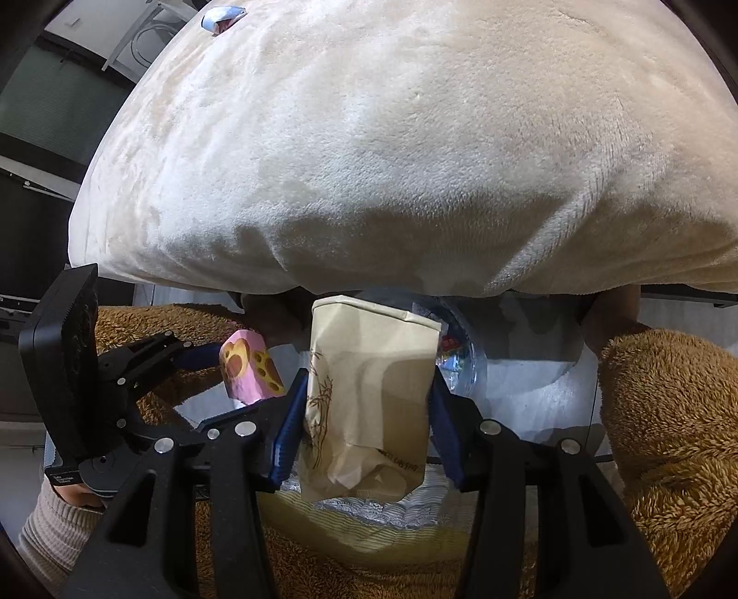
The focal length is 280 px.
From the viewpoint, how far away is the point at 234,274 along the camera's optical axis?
230 millimetres

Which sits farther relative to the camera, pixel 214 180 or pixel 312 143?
pixel 214 180

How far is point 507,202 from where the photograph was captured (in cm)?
10.1

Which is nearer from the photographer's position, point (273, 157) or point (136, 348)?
point (273, 157)

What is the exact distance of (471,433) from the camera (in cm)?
7.4

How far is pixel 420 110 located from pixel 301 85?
7.0 cm

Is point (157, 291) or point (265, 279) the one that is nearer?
point (265, 279)

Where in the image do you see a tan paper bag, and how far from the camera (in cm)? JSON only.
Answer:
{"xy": [369, 392], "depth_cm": 10.0}

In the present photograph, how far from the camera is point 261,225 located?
0.144 meters

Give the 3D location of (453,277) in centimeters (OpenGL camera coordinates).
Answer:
(5.8, 1.9, -18.0)

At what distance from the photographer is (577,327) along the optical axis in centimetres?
42.6

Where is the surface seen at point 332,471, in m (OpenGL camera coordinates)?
(-0.012, -0.059, -0.089)

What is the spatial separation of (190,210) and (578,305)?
51.0 centimetres

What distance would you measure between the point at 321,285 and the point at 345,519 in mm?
269

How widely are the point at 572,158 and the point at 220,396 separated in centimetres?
89.2

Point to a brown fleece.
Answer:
(669, 415)

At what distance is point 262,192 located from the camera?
13.2 centimetres

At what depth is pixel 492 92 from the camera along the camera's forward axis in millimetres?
78

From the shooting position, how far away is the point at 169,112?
163 millimetres
